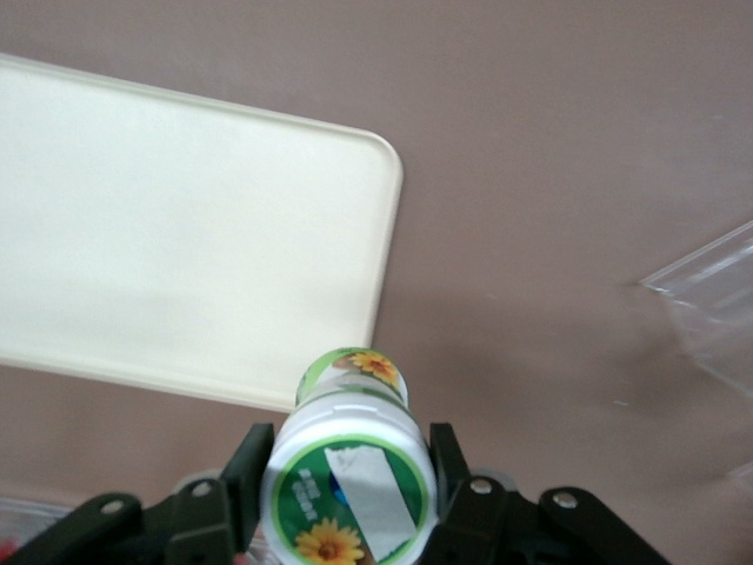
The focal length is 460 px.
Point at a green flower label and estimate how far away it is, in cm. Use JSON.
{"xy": [348, 499], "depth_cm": 12.9}
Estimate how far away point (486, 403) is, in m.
0.451
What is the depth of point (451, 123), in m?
0.396
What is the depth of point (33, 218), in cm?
40.2
